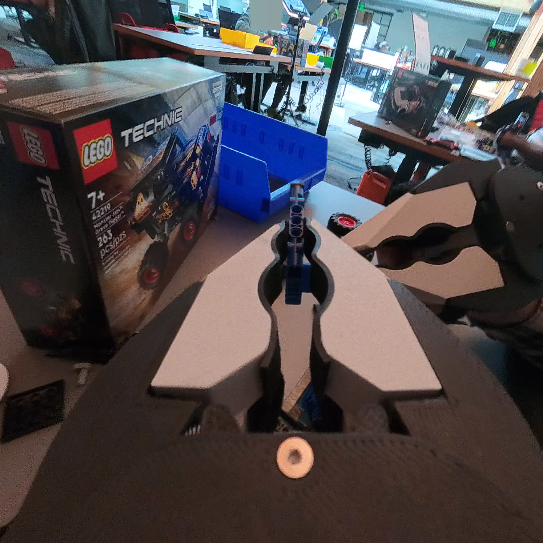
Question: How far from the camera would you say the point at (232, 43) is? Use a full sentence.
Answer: The z-distance from the camera to the point at (232, 43) is 2.53 metres.

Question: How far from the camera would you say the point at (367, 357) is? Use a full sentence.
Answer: The z-distance from the camera to the point at (367, 357) is 0.07 metres.

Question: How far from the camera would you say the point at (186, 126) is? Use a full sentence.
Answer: The z-distance from the camera to the point at (186, 126) is 0.27 metres.

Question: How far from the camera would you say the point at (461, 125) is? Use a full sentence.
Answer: The z-distance from the camera to the point at (461, 125) is 1.89 metres.

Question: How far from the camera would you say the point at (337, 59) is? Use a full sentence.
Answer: The z-distance from the camera to the point at (337, 59) is 1.23 metres.

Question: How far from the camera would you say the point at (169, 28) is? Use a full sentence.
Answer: The z-distance from the camera to the point at (169, 28) is 2.56 metres.

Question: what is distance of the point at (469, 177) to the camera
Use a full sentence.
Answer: The point at (469, 177) has a depth from the camera of 0.16 metres.

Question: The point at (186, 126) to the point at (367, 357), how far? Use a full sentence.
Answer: Taking depth into account, the point at (186, 126) and the point at (367, 357) are 0.27 metres apart.

